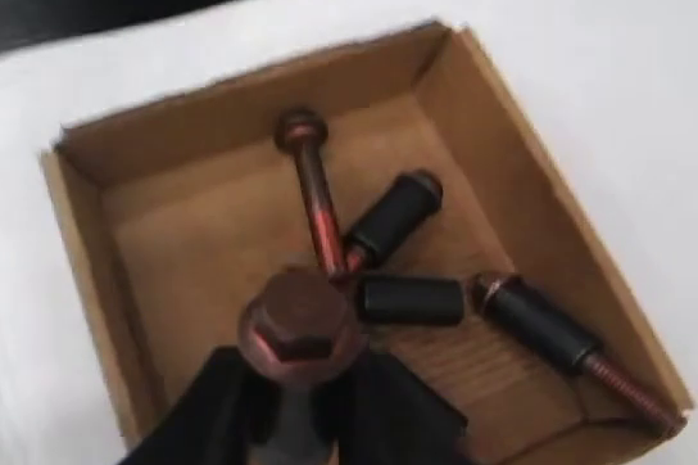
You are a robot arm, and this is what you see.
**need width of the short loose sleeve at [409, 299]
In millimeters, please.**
17 mm

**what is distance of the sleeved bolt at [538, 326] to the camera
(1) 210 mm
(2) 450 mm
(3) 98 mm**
(1) 210 mm

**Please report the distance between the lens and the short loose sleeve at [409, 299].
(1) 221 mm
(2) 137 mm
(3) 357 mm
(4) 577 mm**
(1) 221 mm

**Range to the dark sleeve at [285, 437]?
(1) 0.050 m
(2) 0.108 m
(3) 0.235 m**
(2) 0.108 m

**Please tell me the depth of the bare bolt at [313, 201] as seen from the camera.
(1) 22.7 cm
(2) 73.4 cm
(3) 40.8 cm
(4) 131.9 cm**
(1) 22.7 cm

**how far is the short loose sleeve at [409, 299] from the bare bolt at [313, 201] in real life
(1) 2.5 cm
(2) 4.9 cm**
(2) 4.9 cm

